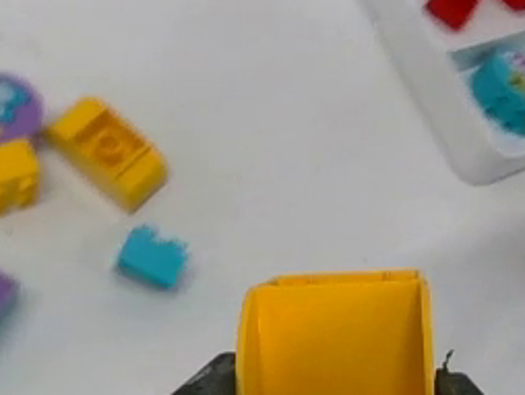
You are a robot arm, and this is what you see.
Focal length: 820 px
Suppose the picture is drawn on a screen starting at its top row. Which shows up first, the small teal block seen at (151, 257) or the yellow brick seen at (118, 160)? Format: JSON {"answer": "the yellow brick"}
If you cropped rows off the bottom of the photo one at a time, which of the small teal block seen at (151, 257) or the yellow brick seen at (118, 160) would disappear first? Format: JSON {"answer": "the small teal block"}
